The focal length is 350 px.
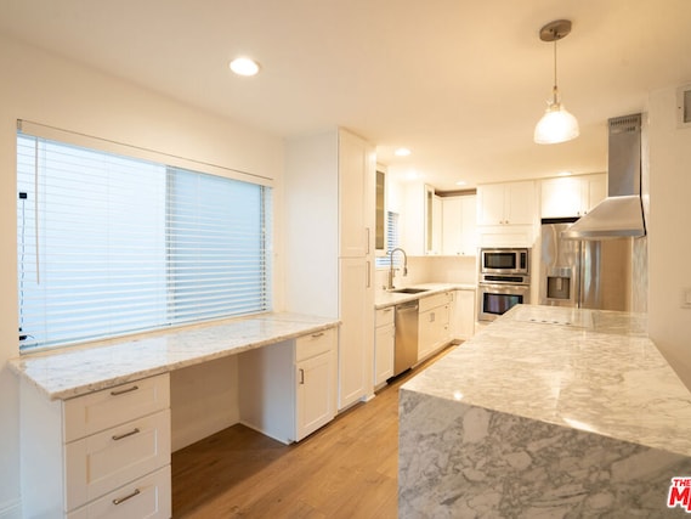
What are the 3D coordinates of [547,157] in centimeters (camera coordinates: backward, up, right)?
(-379, 108, 213)

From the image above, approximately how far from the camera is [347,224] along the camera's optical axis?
9.96 ft

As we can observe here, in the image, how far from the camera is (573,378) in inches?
52.1

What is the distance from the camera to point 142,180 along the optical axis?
227 centimetres

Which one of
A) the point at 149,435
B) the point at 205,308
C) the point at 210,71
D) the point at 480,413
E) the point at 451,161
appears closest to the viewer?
the point at 480,413

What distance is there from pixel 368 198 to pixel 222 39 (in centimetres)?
189

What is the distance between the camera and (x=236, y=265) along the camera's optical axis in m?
2.89

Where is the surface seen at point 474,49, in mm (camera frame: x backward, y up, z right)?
(-1782, 1053, 643)

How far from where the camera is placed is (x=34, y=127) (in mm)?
1764

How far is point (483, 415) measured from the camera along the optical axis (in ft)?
3.40

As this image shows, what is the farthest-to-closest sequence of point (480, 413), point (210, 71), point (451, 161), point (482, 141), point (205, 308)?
point (451, 161) > point (482, 141) > point (205, 308) > point (210, 71) > point (480, 413)

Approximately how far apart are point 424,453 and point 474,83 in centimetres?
203

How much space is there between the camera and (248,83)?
214 centimetres

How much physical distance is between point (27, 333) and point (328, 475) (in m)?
1.86

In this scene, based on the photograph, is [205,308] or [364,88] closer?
[364,88]

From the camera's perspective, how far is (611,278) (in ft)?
13.1

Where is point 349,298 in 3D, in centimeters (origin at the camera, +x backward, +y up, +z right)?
(-306, -34, 3)

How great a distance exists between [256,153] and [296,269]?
105 cm

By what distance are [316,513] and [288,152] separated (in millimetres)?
2712

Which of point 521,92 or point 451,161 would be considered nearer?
point 521,92

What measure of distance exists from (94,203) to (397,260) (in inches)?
153

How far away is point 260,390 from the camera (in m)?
2.73
